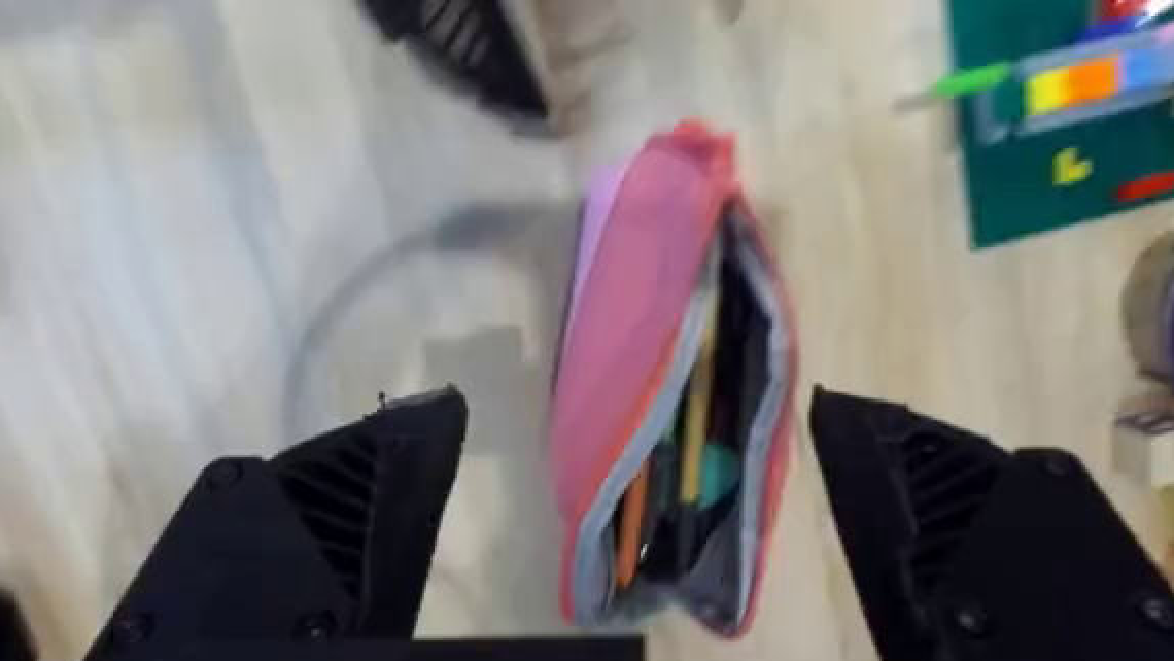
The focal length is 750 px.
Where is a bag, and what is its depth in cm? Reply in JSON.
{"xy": [672, 398], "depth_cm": 29.9}
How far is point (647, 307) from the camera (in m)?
0.311
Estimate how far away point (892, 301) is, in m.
0.404
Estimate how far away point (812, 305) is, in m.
0.399
